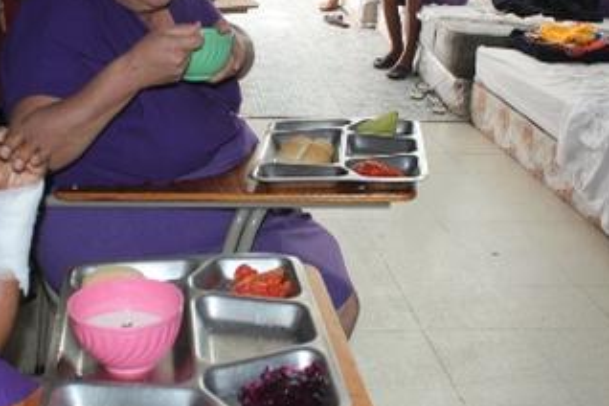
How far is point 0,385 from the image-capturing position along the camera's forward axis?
3.91 ft

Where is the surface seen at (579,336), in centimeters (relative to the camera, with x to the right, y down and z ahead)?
(82, 40, 287)

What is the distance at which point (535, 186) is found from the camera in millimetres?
4109

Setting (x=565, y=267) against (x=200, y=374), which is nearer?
(x=200, y=374)

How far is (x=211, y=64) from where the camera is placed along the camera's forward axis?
1696mm

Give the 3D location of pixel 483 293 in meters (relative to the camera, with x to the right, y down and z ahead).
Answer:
(0.58, 0.30, 3.11)

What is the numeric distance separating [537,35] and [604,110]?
1.19 metres

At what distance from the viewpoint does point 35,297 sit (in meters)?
2.89

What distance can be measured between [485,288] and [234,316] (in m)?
1.90

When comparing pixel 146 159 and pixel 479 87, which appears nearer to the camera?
pixel 146 159

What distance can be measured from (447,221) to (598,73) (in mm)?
1169

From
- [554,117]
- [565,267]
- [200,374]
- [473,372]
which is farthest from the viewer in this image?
[554,117]

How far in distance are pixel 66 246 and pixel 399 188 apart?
2.26 feet

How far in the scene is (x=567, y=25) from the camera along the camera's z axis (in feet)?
15.7

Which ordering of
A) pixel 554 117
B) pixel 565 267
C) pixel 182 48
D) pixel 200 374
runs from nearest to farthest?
pixel 200 374, pixel 182 48, pixel 565 267, pixel 554 117

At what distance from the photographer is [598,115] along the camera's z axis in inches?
145

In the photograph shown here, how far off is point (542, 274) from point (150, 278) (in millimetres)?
2118

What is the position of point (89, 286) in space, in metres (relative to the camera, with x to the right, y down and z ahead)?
(-0.31, 0.12, 1.31)

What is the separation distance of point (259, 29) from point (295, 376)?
585 centimetres

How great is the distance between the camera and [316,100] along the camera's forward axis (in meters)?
5.21

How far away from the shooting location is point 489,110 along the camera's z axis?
4.73m

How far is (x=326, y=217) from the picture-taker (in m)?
3.63

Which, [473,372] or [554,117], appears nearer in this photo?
[473,372]
